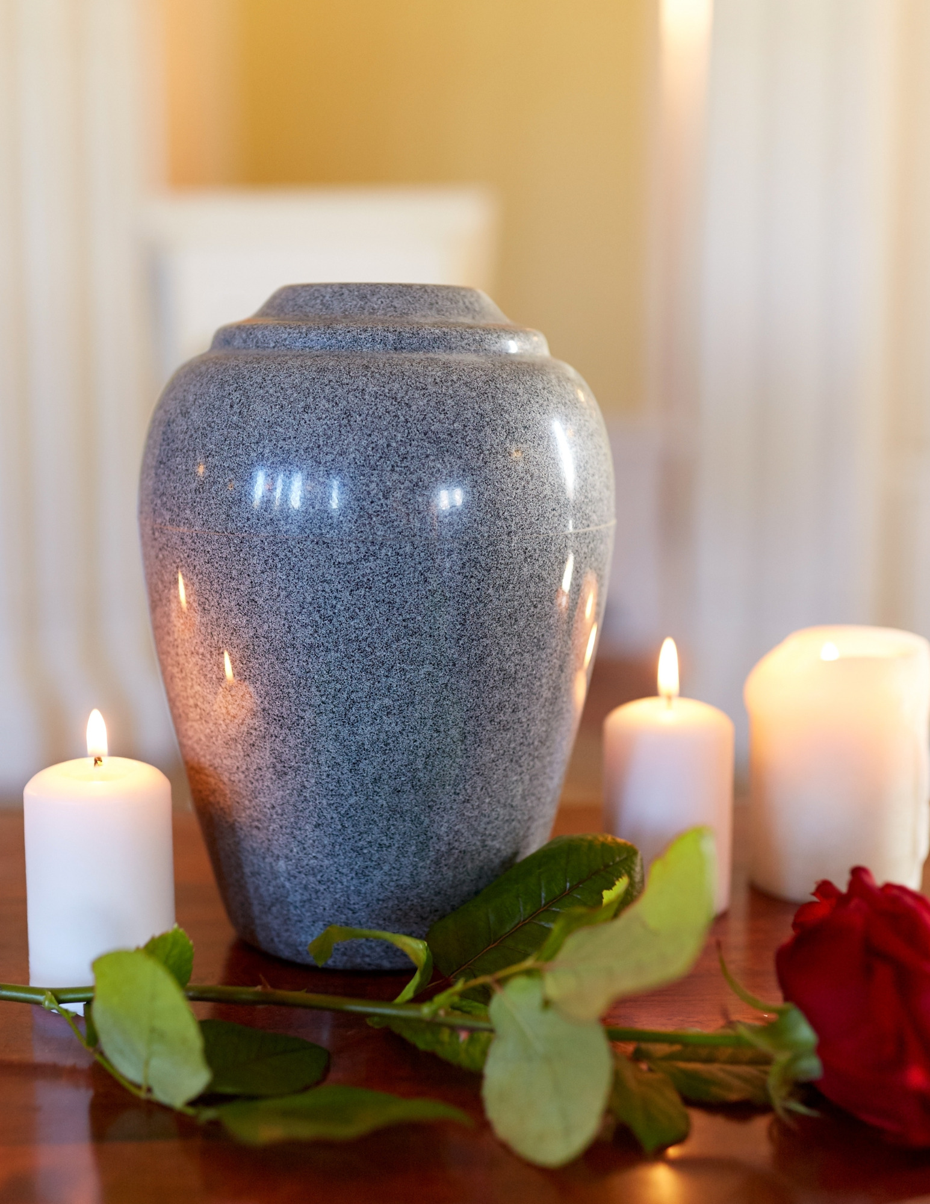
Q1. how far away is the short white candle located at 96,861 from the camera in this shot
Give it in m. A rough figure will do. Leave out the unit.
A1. 0.67

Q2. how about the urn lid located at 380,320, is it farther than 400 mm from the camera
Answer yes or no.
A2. Yes

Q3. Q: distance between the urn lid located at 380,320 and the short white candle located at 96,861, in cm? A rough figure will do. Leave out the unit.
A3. 23

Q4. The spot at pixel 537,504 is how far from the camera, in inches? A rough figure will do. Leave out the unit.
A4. 27

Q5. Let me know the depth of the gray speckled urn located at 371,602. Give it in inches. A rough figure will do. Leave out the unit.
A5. 27

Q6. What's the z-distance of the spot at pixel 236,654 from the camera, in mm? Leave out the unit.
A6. 695

